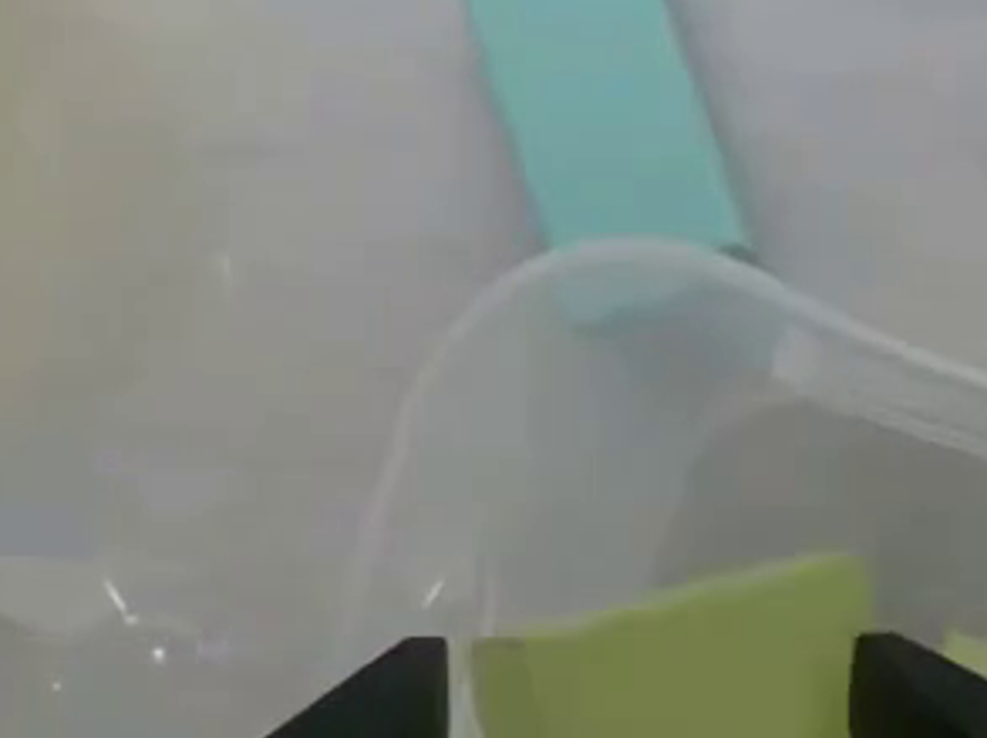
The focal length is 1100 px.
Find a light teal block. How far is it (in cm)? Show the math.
Location: (597, 75)
Opposite edges: (506, 130), (690, 65)
Span in the image = √((690 - 506)² + (130 - 65)²) = 195 px
Real span ≈ 3.1 cm
Depth = focal length · real span / span in the image = 1100 · 3.1 / 195 = 17.5 cm
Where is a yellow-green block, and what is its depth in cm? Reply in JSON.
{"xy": [668, 712], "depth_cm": 11.1}
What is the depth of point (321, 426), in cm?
21.1
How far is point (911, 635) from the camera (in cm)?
17.7
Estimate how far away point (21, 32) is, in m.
0.229
